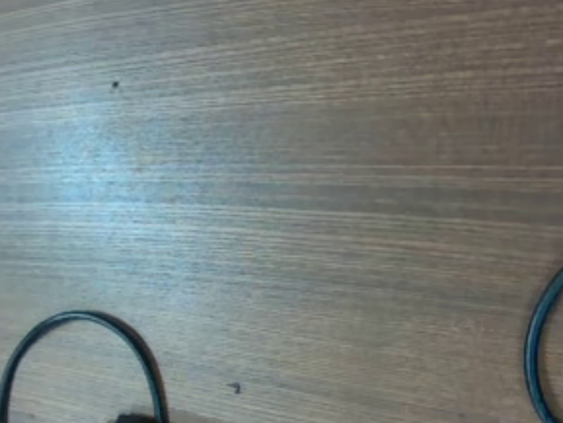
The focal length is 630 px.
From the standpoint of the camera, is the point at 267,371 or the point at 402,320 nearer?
the point at 402,320

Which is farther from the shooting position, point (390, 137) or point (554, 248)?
point (390, 137)

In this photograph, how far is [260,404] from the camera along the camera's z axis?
0.360 meters

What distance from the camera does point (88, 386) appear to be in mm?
402

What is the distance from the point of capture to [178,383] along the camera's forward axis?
379 millimetres

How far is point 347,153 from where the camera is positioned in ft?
1.138

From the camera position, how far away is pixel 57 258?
1.357 feet

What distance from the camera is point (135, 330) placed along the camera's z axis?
391 mm

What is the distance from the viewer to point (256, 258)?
1.190 ft

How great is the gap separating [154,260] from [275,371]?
10.0 cm

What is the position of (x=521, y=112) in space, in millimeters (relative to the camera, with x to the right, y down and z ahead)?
(106, -44, 320)

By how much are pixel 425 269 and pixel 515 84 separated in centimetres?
9.4

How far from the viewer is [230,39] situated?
0.371 m

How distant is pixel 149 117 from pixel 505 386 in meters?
0.244

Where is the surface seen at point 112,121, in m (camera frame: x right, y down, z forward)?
(-0.109, -0.058, 0.399)

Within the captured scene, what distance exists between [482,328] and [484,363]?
0.017 m

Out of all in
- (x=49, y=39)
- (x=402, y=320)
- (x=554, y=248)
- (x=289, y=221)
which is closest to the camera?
(x=554, y=248)

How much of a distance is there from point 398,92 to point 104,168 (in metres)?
0.184

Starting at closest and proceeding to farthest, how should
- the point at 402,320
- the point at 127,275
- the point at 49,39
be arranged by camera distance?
the point at 402,320, the point at 127,275, the point at 49,39

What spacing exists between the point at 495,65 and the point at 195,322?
0.674ft

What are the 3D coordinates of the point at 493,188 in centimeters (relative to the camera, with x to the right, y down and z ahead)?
(9.6, -1.0, 32.2)

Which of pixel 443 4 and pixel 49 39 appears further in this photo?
pixel 49 39

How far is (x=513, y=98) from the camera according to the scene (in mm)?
321
